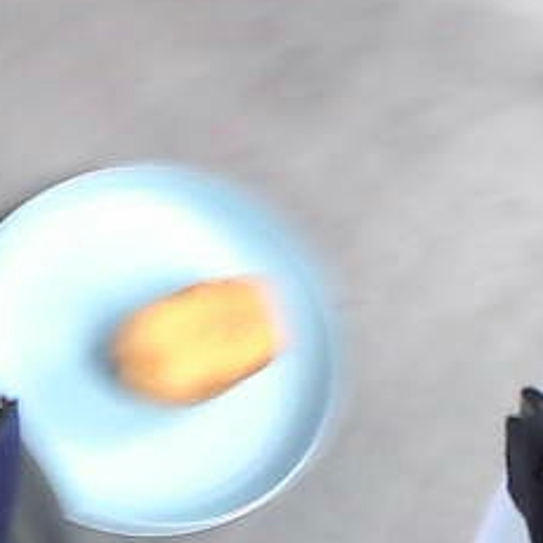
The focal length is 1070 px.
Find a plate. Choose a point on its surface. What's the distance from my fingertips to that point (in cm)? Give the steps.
Where the fingertips would meet: pixel (265, 427), depth ≈ 13.3 cm
Plate: pixel (114, 239), depth ≈ 58.9 cm
Ahead = object depth - fingertip depth = 58.9 - 13.3 = 45.6 cm
Right of the fingertips ≈ -8.3 cm
Down from the fingertips ≈ -1.1 cm
Distance = sqrt(ahead^2 + right^2 + down^2) = sqrt(45.6^2 + (-8.3)^2 + (-1.1)^2) = 46.4 cm
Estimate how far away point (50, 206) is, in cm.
57.9
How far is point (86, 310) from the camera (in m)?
0.564
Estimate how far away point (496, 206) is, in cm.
67.7
